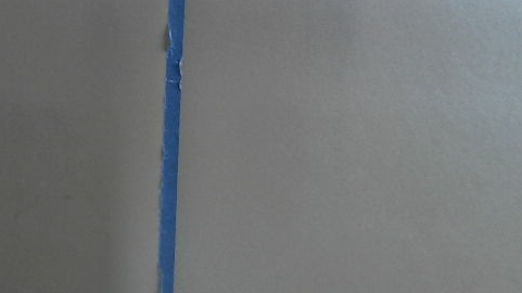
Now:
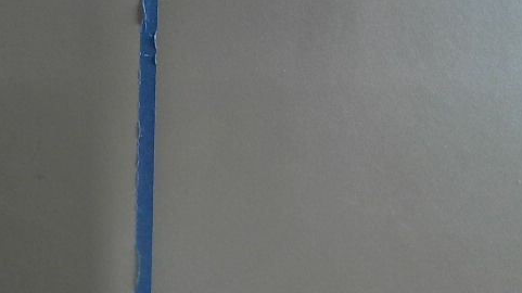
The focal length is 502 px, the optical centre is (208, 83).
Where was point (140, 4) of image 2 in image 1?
[167, 32]
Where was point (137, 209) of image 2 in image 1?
[161, 229]
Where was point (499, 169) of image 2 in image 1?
[515, 195]
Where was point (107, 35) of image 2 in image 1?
[135, 61]
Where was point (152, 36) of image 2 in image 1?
[177, 62]
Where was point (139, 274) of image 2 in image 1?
[163, 291]
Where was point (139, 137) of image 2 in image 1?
[164, 159]
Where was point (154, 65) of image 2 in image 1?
[179, 91]
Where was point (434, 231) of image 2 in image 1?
[450, 254]
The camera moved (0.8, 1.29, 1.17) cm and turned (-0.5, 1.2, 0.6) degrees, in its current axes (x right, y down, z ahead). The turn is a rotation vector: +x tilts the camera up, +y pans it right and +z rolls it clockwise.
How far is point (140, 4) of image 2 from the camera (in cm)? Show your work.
Match in image 1: (167, 32)
Lens distortion: small
Without the rotation = (167, 32) rotated by (0.5, -1.2, -0.6) degrees = (156, 28)
Parallax in y = 28 − 4 = 24 px
Pixels from centre = 28 − 83 = -55 px
Depth = (focal length × move down − pixels from centre × move ahead) ÷ parallax = (502 × 1.29 − (-55) × 1.17) ÷ 24 = (647.58 − (-64.35)) ÷ 24 = 711.93 ÷ 24 = 29.7 cm
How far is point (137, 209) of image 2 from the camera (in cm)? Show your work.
Match in image 1: (161, 229)
Lens distortion: small
Without the rotation = (161, 229) rotated by (0.5, -1.2, -0.6) degrees = (152, 225)
Parallax in y = 225 − 209 = 16 px
Pixels from centre = 225 − 83 = 142 px
Depth = (focal length × move down − pixels from centre × move ahead) ÷ parallax = (502 × 1.29 − 142 × 1.17) ÷ 16 = (647.58 − 166.14) ÷ 16 = 481.44 ÷ 16 = 30.1 cm
